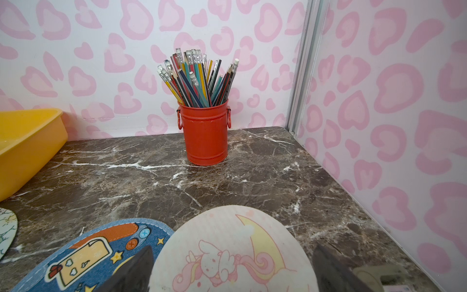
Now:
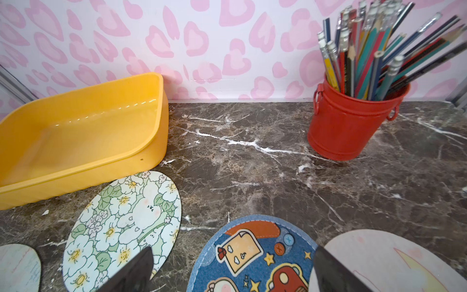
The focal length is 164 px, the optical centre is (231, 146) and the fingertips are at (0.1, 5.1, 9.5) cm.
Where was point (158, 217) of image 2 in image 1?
out of view
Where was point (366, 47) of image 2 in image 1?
[185, 73]
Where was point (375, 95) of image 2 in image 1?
[202, 104]
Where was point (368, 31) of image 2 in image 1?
[182, 64]
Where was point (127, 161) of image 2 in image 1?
out of view
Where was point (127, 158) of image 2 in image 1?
out of view
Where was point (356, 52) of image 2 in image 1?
[178, 75]
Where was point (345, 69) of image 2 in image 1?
[178, 87]
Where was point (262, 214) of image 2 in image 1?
[123, 219]
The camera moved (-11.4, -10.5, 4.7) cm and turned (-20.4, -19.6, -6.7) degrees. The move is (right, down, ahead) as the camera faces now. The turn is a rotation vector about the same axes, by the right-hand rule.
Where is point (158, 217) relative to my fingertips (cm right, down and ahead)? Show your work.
In image 1: out of view, so can't triangulate
Depth by eye ≈ 25.9 cm
Right of the camera ≈ -11.6 cm
Down from the camera ≈ 10.5 cm
Offset = (right, down, depth) - fingertips = (-11.6, 10.5, 25.9) - (0.1, 5.1, 9.5) = (-11.7, 5.4, 16.4) cm
Would the fingertips close on that exact spot? no
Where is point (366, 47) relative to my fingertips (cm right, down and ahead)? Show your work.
In image 1: (185, 73)
Lens distortion: small
Corrected for the turn = (185, 73) rotated by (20.4, 19.6, 6.7) degrees = (253, -13)
Disparity in x = 253 - 366 = -113 px
Pixels from centre = 253 - 231 = 22 px
Depth = (focal length * move right - pixels from centre * move ahead) / disparity = (164 * (-11.4) - 22 * 4.7) / (-113) = (-1869.6 - 103.4) / (-113) = -1973 / (-113) = 17.5 cm
Right of the camera ≈ 14.5 cm
Down from the camera ≈ -9.9 cm
Offset = (right, down, depth) - fingertips = (14.5, -9.9, 17.5) - (0.1, 5.1, 9.5) = (14.4, -15.0, 8.0) cm
Would the fingertips close on that exact spot? no
